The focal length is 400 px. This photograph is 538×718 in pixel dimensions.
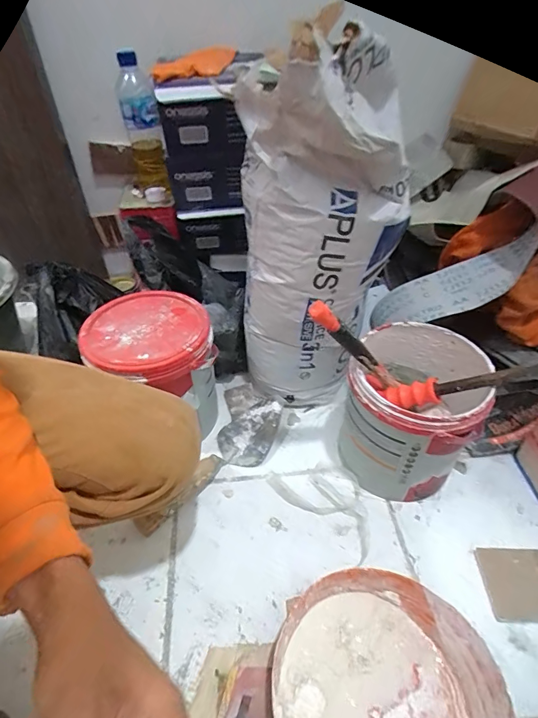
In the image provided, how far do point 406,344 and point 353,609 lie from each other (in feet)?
1.19

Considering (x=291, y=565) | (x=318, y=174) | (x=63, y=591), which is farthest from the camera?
(x=291, y=565)

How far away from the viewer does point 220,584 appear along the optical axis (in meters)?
0.50

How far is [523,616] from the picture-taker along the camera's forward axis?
0.47m

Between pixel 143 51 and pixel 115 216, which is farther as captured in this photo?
pixel 115 216

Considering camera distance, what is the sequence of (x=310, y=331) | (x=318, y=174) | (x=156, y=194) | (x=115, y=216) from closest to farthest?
(x=318, y=174) < (x=310, y=331) < (x=156, y=194) < (x=115, y=216)

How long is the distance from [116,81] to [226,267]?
0.37 meters

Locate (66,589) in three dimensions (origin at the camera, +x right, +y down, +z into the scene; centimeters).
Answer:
(-12.5, 14.2, 24.6)

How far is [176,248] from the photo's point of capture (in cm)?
79.2

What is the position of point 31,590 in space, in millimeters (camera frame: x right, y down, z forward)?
(-148, 144, 249)

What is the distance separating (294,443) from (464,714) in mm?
366

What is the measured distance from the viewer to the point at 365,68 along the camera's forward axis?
18.70 inches

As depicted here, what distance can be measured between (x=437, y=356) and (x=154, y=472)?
43.5 cm

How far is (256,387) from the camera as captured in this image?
0.73 m

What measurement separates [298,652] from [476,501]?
13.11 inches

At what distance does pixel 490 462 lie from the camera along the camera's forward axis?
0.63m

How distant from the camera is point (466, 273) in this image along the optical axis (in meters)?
0.64

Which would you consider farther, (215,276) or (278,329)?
(215,276)

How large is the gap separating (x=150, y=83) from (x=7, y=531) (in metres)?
0.70

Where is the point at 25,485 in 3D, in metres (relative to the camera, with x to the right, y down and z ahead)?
(-0.170, 0.088, 0.278)

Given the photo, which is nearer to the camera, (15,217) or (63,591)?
(63,591)

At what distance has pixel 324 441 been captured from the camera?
2.151ft

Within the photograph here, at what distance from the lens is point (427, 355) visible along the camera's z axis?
0.60 m
